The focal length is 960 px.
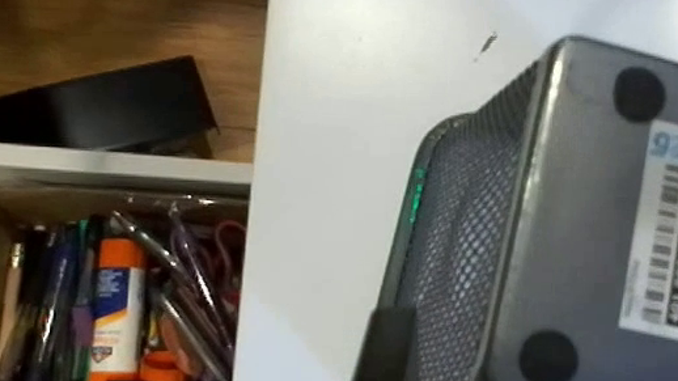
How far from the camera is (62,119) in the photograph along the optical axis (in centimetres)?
94.7

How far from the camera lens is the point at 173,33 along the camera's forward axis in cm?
108.7

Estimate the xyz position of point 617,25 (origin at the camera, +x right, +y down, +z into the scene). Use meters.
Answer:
(0.086, -0.051, 0.291)

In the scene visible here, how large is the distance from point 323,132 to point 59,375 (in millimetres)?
388

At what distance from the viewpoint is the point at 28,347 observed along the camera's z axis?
0.61m

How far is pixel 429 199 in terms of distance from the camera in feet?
0.84

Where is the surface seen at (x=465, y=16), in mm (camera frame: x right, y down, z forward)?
(39, -53, 291)

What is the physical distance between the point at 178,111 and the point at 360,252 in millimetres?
698

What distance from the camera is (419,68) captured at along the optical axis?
0.946 feet

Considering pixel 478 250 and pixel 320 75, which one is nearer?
pixel 478 250

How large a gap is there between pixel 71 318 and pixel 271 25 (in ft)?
1.26

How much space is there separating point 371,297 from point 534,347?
121mm

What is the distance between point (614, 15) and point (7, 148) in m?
0.38

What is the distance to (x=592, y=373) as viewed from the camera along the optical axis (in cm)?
15.7

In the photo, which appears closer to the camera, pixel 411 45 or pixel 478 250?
pixel 478 250

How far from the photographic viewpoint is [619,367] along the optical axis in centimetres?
15.7

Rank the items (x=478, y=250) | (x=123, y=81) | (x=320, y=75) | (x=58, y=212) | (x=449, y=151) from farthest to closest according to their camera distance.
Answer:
1. (x=123, y=81)
2. (x=58, y=212)
3. (x=320, y=75)
4. (x=449, y=151)
5. (x=478, y=250)

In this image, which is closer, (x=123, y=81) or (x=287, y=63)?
(x=287, y=63)

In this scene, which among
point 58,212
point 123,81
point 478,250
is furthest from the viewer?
point 123,81

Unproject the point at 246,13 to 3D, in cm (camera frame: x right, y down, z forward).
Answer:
(-9.6, -19.2, 109.1)

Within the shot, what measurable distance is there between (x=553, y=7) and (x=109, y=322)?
41.4 centimetres

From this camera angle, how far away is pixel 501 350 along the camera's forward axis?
159 millimetres

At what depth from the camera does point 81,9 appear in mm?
1090
